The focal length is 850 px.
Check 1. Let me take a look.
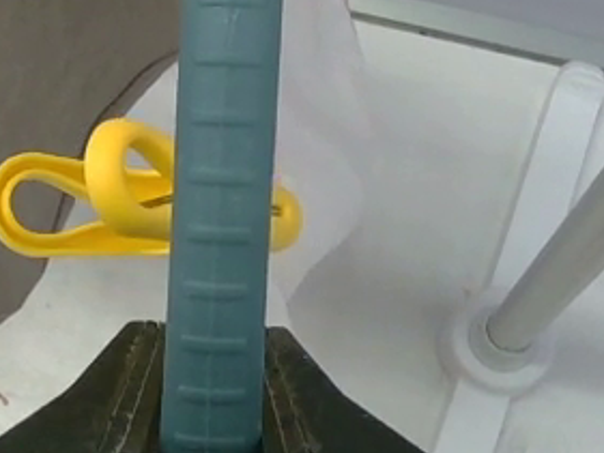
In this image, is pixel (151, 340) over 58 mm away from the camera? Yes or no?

Yes.

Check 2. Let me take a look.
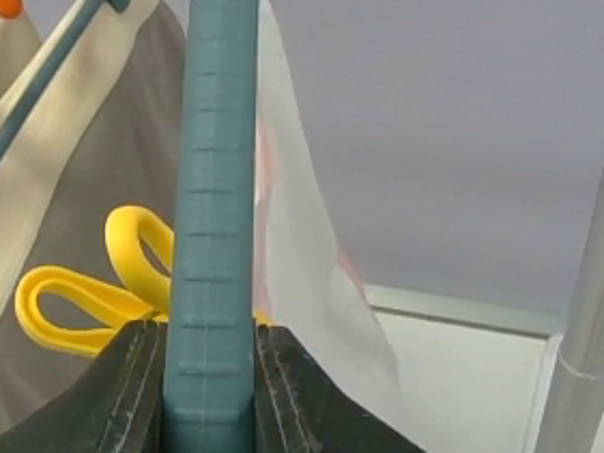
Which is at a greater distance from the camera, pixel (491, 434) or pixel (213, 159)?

pixel (491, 434)

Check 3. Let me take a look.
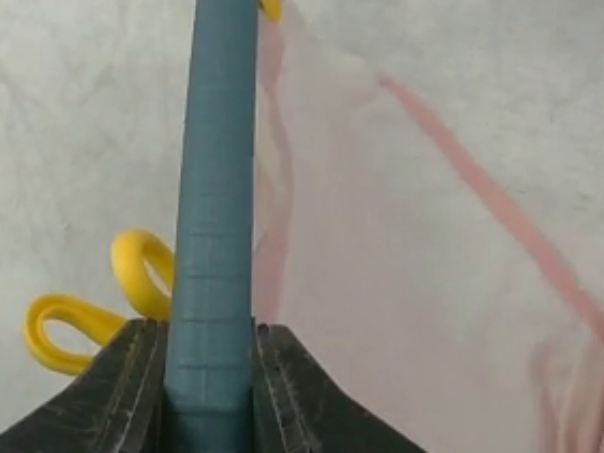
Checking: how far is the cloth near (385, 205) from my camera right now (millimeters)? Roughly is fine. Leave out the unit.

381

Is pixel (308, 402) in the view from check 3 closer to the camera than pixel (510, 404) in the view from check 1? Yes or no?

Yes.

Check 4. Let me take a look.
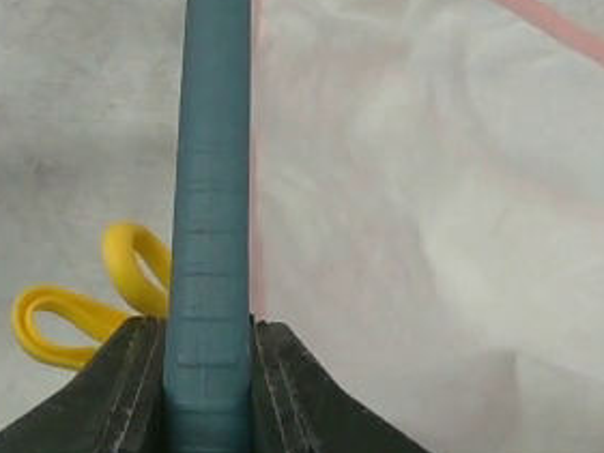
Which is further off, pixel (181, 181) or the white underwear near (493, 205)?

white underwear near (493, 205)

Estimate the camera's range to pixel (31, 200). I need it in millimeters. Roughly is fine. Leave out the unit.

344

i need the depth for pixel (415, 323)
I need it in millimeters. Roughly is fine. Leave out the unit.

296

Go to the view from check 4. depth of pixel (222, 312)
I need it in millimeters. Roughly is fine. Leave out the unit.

111

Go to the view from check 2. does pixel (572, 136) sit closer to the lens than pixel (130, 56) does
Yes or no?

No.

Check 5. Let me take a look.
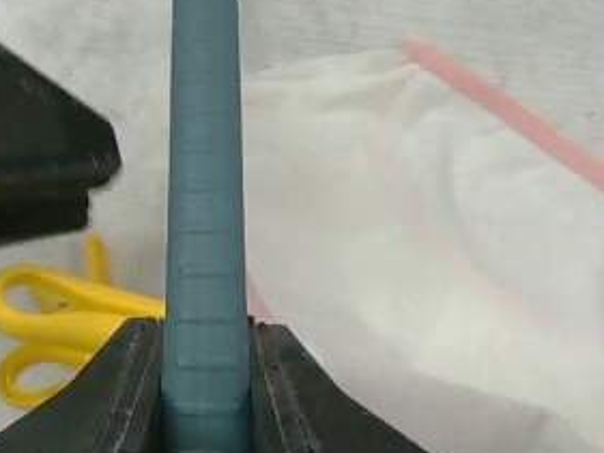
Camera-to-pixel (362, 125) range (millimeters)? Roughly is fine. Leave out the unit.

348

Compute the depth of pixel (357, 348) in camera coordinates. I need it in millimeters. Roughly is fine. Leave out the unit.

309

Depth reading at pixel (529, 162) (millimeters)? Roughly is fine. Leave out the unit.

337

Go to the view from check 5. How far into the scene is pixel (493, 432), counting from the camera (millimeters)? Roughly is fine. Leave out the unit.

292

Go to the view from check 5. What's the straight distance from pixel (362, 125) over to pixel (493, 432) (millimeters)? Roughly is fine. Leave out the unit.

130

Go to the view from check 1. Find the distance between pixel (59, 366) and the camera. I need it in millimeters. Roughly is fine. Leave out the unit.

479

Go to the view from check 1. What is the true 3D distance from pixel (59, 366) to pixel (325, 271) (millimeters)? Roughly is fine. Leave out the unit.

166

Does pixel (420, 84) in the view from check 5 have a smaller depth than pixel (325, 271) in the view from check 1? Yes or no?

Yes.

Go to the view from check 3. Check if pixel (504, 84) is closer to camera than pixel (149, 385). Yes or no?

No.

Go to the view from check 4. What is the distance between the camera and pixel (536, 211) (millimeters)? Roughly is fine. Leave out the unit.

308

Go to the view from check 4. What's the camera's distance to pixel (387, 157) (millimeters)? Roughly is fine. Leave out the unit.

326

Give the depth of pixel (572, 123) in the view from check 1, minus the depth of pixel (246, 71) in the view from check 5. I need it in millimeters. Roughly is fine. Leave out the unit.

160

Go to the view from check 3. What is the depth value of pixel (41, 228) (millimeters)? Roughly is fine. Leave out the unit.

440

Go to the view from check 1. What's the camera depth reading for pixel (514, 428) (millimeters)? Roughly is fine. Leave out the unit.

481

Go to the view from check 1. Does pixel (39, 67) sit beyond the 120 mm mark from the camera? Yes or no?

Yes.

